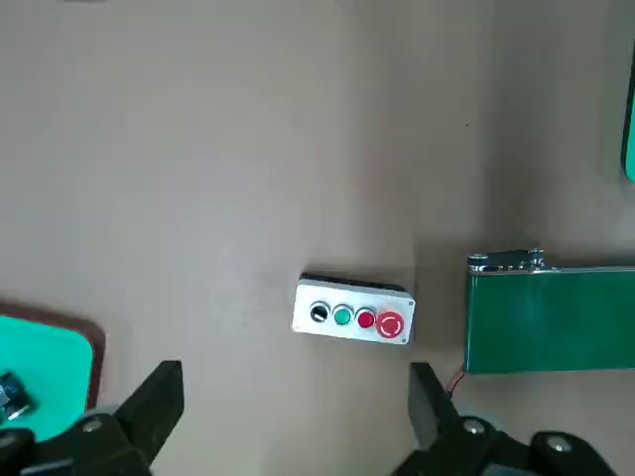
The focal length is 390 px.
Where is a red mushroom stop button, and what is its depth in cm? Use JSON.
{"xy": [389, 324], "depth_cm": 53.4}
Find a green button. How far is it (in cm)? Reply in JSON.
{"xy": [342, 316], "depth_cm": 54.2}
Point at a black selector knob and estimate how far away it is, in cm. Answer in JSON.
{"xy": [318, 309], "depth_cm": 54.2}
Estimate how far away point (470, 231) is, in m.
0.601
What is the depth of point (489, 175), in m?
0.587
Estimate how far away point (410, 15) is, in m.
0.547
